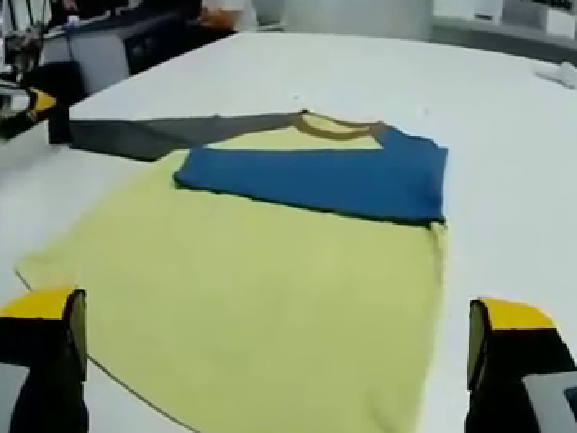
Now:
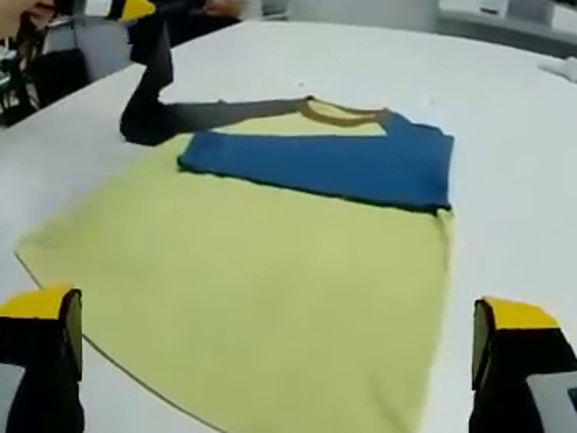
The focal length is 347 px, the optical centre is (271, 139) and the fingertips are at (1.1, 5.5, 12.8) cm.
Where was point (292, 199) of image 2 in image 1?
[286, 214]
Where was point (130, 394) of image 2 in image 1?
[132, 408]
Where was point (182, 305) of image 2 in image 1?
[181, 321]
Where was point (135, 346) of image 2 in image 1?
[135, 361]
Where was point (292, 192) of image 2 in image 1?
[287, 208]
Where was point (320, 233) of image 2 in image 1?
[315, 248]
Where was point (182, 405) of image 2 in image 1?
[182, 420]
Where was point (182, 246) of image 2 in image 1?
[180, 262]
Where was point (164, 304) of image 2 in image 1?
[163, 319]
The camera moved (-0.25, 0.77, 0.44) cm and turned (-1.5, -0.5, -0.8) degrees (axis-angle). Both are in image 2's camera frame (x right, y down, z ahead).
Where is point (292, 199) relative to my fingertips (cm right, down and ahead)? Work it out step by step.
Match in image 1: (286, 214)
Lens distortion: small
Without the rotation = (286, 214) rotated by (1.5, 0.5, 0.8) degrees = (288, 205)
Parallax in y = 205 − 199 = 6 px, too small to triangulate
Depth by eye ≈ 33.2 cm
Right of the camera = (x − centre x) × depth ÷ focal length = (292 − 271) × 33.2 ÷ 347 = 2.0 cm
Down from the camera = (y − centre y) × depth ÷ focal length = (199 − 139) × 33.2 ÷ 347 = 5.7 cm
From the fingertips = (right, down, depth) − fingertips = (2.0, 5.7, 33.2) − (1.1, 5.5, 12.8) = (0.9, 0.2, 20.4) cm
If I closed now, would that point be between the fingertips? no
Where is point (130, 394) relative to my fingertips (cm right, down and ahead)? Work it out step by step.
Match in image 1: (132, 408)
Lens distortion: too large to triangulate
Depth by eye ≈ 16.1 cm
Right of the camera ≈ -8.9 cm
Down from the camera ≈ 16.0 cm
From the fingertips = (right, down, depth) − fingertips = (-8.9, 16.0, 16.1) − (1.1, 5.5, 12.8) = (-10.0, 10.5, 3.3) cm
If I closed now, would that point be between the fingertips? no
